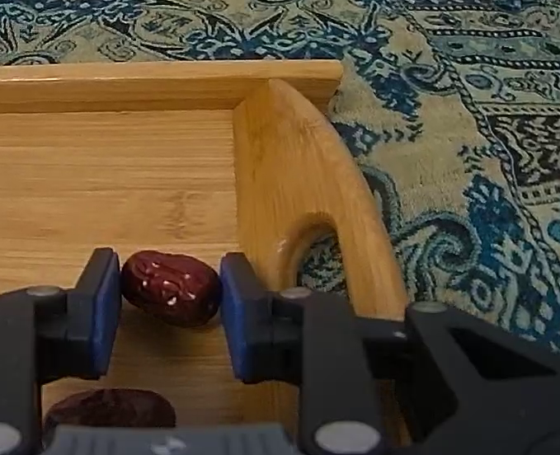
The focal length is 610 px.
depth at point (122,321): 17.4cm
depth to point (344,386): 7.5cm
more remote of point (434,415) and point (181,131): point (181,131)
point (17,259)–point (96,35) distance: 16.2cm
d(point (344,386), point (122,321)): 11.2cm
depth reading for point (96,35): 30.2cm
